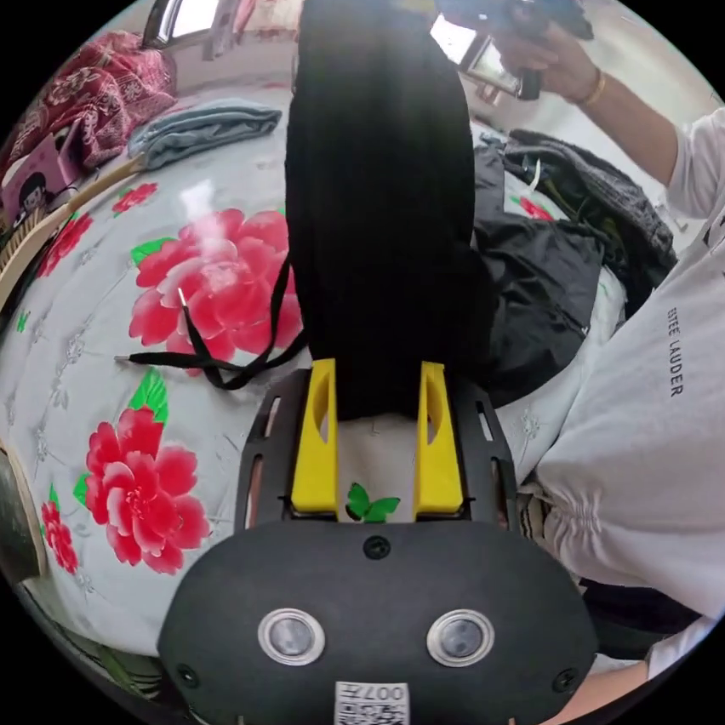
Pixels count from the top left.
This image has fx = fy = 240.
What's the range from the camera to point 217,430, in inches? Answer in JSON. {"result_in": 5.7}
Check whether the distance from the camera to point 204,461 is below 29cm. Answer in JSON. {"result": true}
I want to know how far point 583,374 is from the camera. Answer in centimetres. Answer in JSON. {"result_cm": 24.4}
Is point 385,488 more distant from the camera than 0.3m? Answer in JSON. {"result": false}
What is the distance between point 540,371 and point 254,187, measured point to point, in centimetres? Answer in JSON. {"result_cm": 40.6}
